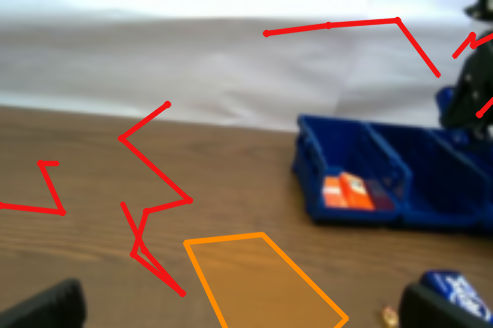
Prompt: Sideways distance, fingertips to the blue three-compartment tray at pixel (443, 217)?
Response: 23.3 centimeters right

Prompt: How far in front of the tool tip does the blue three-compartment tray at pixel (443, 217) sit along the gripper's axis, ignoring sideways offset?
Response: 27.3 centimeters

